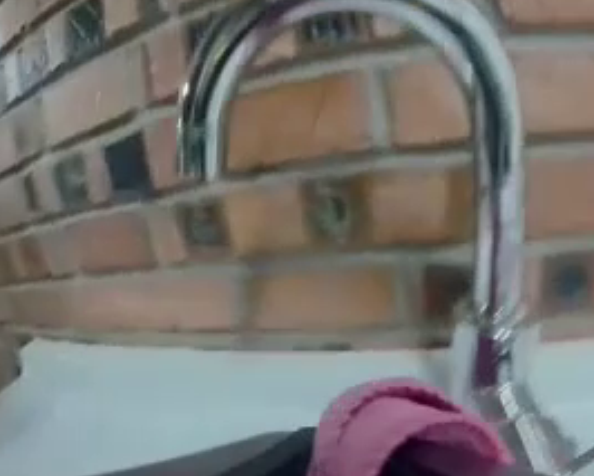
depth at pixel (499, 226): 13 cm
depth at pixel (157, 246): 27 cm
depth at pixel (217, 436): 21 cm
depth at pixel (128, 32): 23 cm
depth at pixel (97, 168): 27 cm
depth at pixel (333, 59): 20 cm
